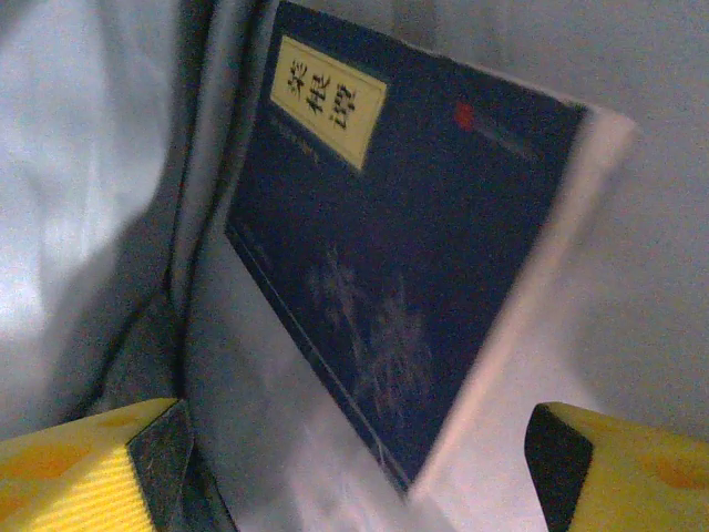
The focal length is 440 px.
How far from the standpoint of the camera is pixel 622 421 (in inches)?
3.11

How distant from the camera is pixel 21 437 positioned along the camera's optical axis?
0.239 feet

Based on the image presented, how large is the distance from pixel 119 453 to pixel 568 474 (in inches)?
3.02

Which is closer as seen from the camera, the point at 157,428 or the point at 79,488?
the point at 79,488

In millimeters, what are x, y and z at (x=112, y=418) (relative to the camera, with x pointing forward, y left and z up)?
(80, 45, -28)

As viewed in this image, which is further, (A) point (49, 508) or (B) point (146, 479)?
(B) point (146, 479)

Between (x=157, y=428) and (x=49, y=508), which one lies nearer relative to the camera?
(x=49, y=508)

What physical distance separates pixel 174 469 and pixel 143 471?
0.014 meters

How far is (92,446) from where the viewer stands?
0.229 feet

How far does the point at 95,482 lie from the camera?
6.3 centimetres

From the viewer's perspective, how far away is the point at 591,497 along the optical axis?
2.77 inches

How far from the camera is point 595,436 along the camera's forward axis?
0.074 metres

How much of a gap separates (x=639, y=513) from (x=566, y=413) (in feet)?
0.080

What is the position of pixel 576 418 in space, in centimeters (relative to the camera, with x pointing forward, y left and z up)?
(8.1, -4.2, -2.8)

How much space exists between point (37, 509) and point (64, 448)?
0.017 m

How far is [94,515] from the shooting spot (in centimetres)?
6.3

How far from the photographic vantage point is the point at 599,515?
68mm
